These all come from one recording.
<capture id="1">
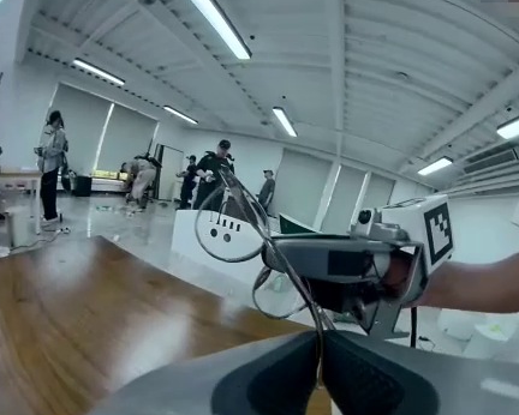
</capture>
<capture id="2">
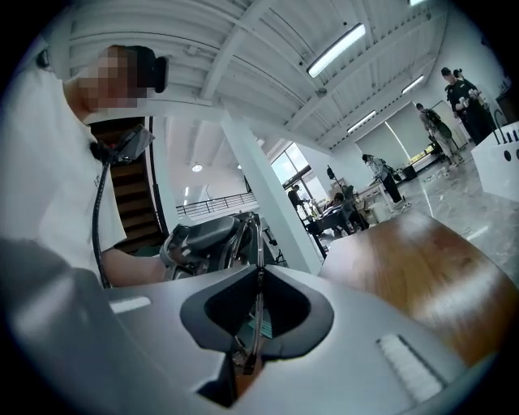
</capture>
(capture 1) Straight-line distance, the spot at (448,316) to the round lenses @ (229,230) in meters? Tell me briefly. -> That's roughly 3.41 metres.
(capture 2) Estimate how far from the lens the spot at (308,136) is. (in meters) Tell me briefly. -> The camera is 3.26 metres from the spot at (308,136).
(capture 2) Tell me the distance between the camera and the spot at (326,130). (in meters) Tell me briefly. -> 3.30 metres.
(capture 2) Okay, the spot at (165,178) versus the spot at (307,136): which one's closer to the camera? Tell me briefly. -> The spot at (165,178) is closest.
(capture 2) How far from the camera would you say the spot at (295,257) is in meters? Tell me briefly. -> The spot at (295,257) sits about 1.08 metres away.
